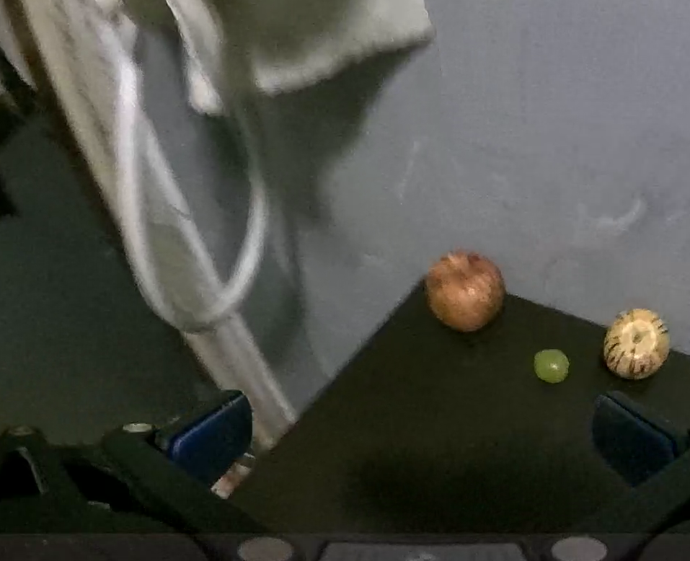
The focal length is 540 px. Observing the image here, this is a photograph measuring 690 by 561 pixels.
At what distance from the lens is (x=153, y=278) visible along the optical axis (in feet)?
1.395

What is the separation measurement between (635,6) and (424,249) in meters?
0.310

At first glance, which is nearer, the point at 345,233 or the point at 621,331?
the point at 621,331

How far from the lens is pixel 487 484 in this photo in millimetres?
341

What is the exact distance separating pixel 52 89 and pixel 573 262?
1.764 ft

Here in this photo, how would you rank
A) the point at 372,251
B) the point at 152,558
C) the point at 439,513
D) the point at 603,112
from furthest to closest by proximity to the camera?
the point at 372,251, the point at 439,513, the point at 603,112, the point at 152,558

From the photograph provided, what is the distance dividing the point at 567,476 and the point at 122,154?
402 mm

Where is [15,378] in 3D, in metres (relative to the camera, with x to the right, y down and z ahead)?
(-0.612, 0.180, 0.836)

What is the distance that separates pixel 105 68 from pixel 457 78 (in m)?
0.339

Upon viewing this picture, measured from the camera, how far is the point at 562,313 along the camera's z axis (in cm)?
43.8

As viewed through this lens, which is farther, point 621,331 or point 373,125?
point 373,125

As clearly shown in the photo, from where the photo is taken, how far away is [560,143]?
338mm

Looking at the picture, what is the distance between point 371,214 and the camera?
528 mm

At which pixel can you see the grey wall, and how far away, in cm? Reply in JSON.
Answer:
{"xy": [668, 54], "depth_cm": 24.7}

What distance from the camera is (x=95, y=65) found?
45.3 cm

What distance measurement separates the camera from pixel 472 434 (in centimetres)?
37.3

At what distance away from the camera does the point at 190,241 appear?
24.05 inches

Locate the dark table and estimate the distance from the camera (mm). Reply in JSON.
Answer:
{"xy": [438, 437], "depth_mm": 379}

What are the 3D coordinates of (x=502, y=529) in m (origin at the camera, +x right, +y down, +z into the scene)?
(0.099, 0.165, 0.313)
